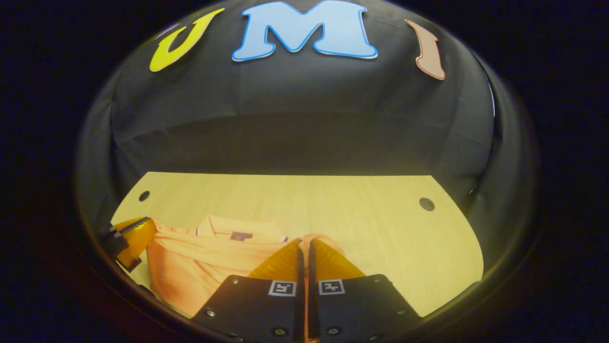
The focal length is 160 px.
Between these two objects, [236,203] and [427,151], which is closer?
[236,203]

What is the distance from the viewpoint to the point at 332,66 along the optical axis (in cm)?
24.5

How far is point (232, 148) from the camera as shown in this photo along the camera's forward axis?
1.161 ft

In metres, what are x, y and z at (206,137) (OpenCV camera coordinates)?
(-0.257, -0.113, 0.328)

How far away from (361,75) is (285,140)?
0.831ft

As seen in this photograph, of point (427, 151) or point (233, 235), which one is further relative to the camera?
point (427, 151)

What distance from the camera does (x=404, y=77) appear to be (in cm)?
24.1

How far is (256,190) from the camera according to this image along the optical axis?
1.130 feet

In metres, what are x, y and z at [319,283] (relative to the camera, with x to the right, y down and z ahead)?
(0.008, 0.069, 0.066)

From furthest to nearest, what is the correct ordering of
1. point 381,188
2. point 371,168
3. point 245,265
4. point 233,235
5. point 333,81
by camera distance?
point 371,168
point 381,188
point 333,81
point 233,235
point 245,265

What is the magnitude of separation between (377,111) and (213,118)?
40.0 centimetres

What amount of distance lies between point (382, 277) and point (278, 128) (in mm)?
347

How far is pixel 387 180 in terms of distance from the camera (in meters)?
0.387

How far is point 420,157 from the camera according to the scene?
0.377m

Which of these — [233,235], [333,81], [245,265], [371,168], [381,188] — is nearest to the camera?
[245,265]

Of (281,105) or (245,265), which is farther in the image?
(281,105)

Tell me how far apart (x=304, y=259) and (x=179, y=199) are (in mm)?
365

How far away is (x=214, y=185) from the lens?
1.143 feet

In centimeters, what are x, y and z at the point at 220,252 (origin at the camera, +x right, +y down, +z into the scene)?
(-13.6, 14.0, 18.8)

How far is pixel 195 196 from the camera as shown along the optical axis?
0.998 feet

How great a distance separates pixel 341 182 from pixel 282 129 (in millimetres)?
208

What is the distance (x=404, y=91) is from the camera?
266 mm

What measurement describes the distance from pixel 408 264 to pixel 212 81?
595 mm
